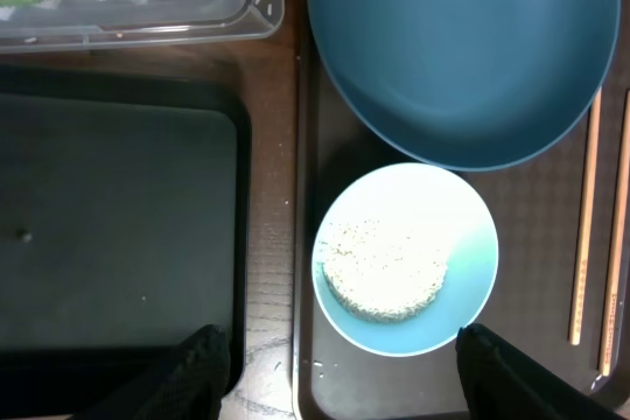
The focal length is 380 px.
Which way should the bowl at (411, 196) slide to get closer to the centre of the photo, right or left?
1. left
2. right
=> 1.
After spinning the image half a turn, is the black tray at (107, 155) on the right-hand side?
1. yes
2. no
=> 1.
